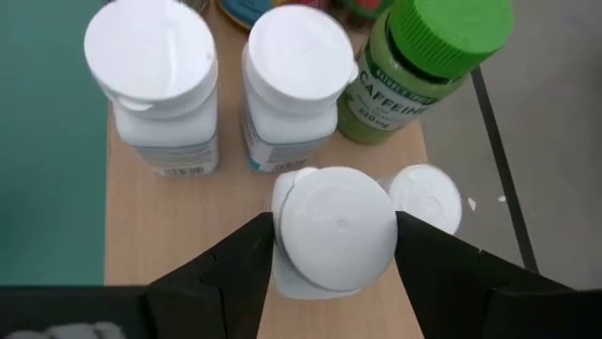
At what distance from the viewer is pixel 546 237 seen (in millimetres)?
1491

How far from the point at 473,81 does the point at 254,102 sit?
181.2 centimetres

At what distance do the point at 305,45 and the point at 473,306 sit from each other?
93 mm

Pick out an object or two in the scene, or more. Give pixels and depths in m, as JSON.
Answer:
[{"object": "green bottle", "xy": [413, 65], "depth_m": 0.130}, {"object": "white-capped bottle", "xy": [335, 226], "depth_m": 0.092}]

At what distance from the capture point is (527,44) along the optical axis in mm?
1764

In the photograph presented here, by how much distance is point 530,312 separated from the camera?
0.05 metres

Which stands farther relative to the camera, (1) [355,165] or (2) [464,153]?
(2) [464,153]

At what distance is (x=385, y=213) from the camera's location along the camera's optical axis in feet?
0.32

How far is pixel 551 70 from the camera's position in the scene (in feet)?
5.79

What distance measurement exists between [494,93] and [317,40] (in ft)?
6.12

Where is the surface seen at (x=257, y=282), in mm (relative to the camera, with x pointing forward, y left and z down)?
(81, 12, 30)

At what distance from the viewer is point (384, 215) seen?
0.315ft

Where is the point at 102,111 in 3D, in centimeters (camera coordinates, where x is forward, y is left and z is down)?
(30.7, 20.4, -6.0)

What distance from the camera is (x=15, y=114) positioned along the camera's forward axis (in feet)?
0.95

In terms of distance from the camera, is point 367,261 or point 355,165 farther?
point 355,165

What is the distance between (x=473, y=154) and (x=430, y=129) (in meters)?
0.26

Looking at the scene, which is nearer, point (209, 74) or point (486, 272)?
point (486, 272)

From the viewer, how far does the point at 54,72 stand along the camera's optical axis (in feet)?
1.00
